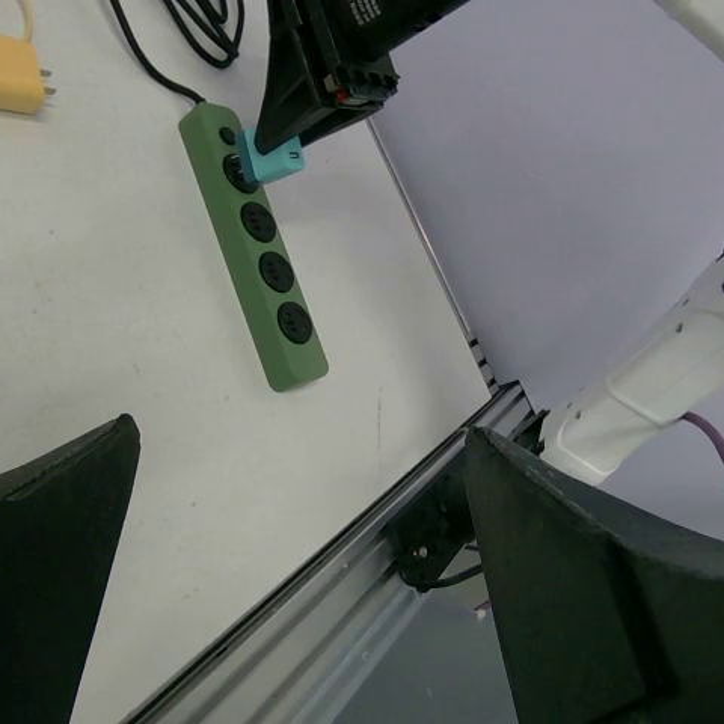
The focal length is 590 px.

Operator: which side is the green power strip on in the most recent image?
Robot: left
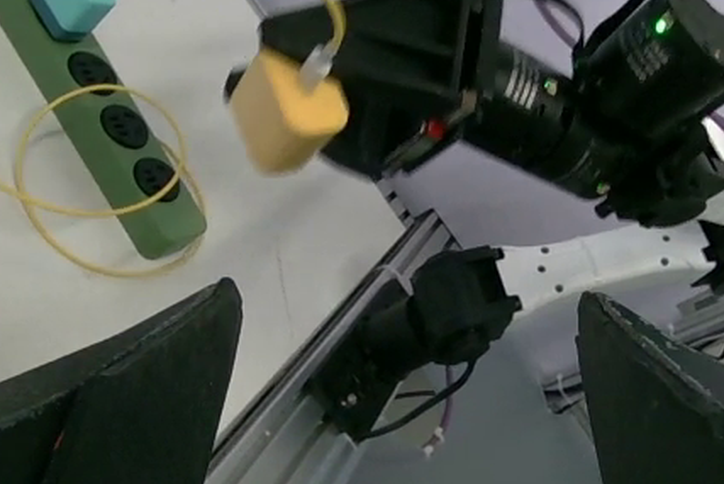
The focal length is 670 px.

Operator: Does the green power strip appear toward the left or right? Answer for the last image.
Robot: left
